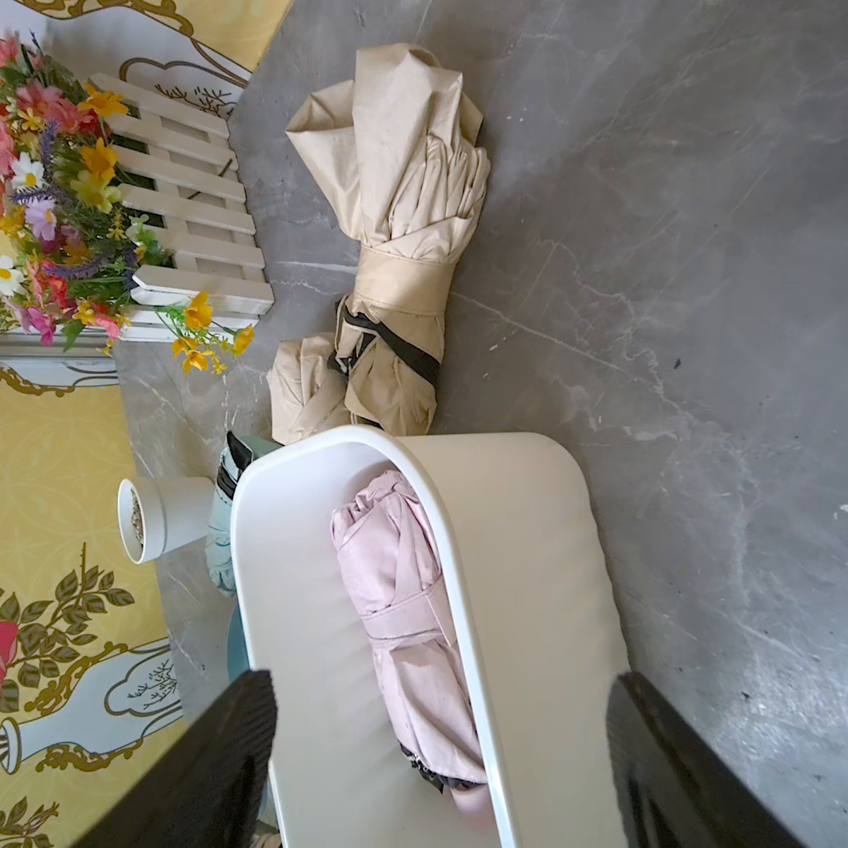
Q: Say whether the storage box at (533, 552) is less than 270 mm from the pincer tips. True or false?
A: True
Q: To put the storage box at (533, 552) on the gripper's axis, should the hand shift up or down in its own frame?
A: Down
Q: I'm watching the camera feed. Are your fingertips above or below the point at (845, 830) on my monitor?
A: Above
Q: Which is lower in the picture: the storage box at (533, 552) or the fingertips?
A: The fingertips
